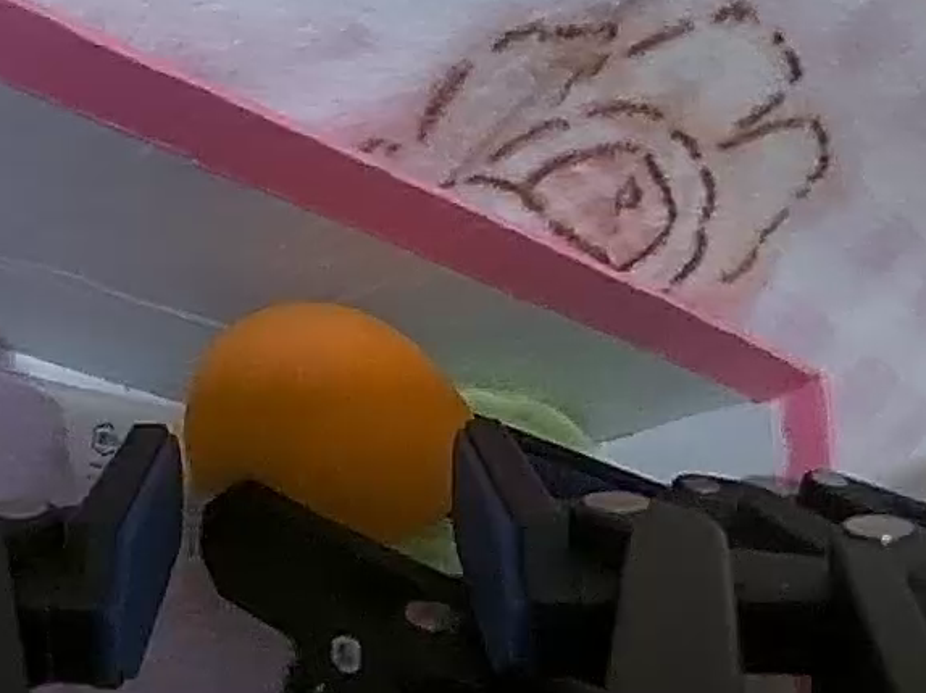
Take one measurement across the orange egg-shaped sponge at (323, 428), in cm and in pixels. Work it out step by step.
Actual size ~ 2.8 cm
Edge pixels: (304, 506), (354, 309)
Apparent size = sqrt((354 - 304)**2 + (506 - 309)**2) = 203 px
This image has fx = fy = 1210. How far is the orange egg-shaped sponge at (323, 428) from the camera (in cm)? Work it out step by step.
Depth = focal length * actual size / apparent size = 1210 * 2.8 / 203 = 16.7 cm
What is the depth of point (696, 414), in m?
0.232
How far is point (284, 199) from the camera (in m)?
0.167
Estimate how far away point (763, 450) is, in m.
0.226
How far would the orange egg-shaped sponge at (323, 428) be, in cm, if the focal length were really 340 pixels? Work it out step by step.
Depth = focal length * actual size / apparent size = 340 * 2.8 / 203 = 4.7 cm
